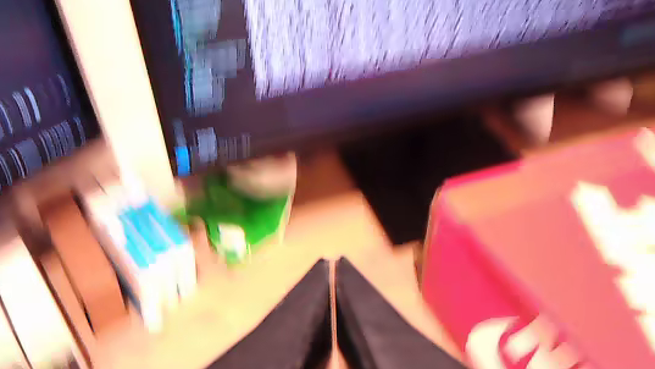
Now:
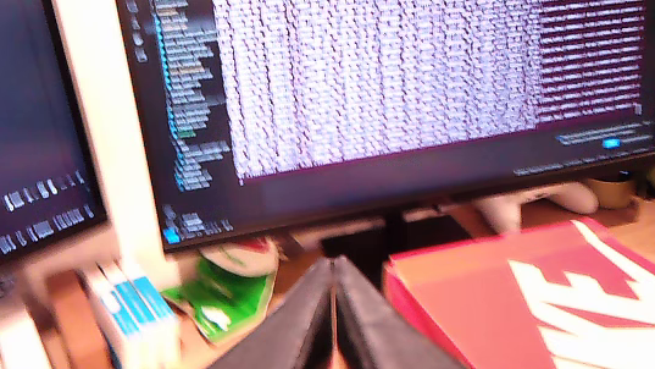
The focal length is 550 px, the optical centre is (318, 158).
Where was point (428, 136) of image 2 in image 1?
[479, 36]
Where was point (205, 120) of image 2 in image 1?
[217, 20]
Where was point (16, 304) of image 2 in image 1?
[8, 232]
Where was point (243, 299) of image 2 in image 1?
[261, 217]
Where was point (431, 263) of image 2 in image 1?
[487, 188]
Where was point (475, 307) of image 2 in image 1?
[546, 243]
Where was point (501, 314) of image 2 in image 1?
[578, 252]
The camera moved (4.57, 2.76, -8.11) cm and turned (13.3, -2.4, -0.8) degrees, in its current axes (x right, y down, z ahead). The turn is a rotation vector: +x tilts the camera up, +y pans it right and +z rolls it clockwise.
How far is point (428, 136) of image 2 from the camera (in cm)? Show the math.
Same point in image 1: (479, 36)
Lens distortion: small
Without the rotation = (479, 36) rotated by (-13.3, 2.4, 0.8) degrees = (501, 167)
Shift in x = 501 − 428 = 73 px
Pixels from centre = 501 − 318 = 183 px
Depth = (focal length × move right − pixels from centre × move ahead) ÷ shift = (550 × 4.57 − 183 × (-8.11)) ÷ 73 = (2513.5 − (-1484.13)) ÷ 73 = 3997.63 ÷ 73 = 54.8 cm
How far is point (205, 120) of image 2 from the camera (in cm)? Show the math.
Same point in image 1: (217, 20)
Lens distortion: small
Without the rotation = (217, 20) rotated by (-13.3, 2.4, 0.8) degrees = (244, 150)
Shift in x = 244 − 205 = 39 px
Pixels from centre = 244 − 318 = -74 px
Depth = (focal length × move right − pixels from centre × move ahead) ÷ shift = (550 × 4.57 − (-74) × (-8.11)) ÷ 39 = (2513.5 − 600.14) ÷ 39 = 1913.36 ÷ 39 = 49.1 cm
